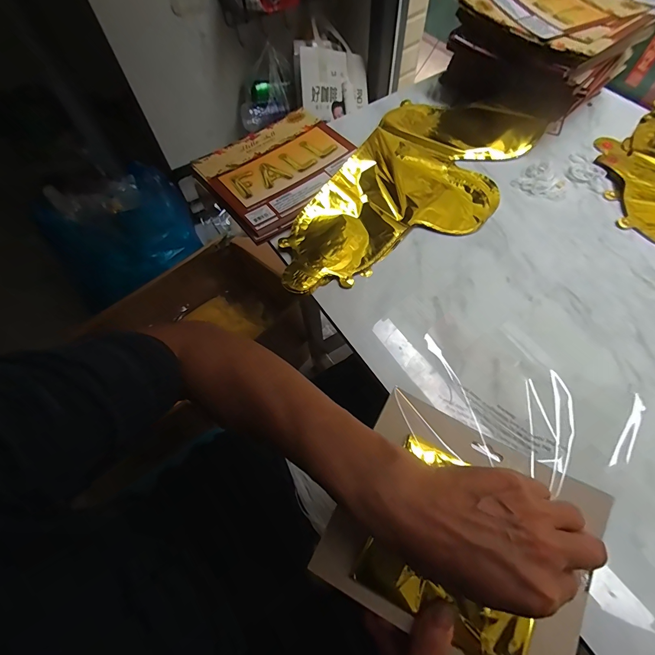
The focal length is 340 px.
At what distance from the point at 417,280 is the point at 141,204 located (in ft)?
2.645

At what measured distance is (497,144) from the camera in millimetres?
490

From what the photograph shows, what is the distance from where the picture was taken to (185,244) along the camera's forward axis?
969mm

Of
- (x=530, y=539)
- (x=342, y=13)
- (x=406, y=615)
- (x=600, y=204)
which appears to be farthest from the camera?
(x=342, y=13)

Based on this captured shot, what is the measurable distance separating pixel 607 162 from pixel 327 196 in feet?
1.257

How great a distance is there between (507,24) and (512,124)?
118 millimetres

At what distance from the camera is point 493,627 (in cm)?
24.3

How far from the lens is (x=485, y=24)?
0.467m

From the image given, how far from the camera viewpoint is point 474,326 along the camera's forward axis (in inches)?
14.43

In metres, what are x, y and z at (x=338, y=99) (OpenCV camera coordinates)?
(0.028, -0.593, 0.892)

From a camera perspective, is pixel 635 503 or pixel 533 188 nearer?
pixel 635 503

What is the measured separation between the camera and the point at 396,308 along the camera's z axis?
0.372 meters

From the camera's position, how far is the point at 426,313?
0.370 m

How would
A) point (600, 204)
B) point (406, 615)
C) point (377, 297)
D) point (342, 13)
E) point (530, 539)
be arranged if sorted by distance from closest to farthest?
point (530, 539) → point (406, 615) → point (377, 297) → point (600, 204) → point (342, 13)

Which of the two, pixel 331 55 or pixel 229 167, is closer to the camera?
pixel 229 167

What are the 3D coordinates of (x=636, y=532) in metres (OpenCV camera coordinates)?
(0.247, 0.163, 0.274)

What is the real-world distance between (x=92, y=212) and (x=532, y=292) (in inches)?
39.66

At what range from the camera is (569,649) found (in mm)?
246

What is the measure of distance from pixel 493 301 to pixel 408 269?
0.325 ft

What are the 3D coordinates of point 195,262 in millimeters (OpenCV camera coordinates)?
(-326, -160, 846)

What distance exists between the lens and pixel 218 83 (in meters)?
0.951

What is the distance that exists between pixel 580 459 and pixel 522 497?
0.113 meters

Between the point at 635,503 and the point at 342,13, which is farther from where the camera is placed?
the point at 342,13
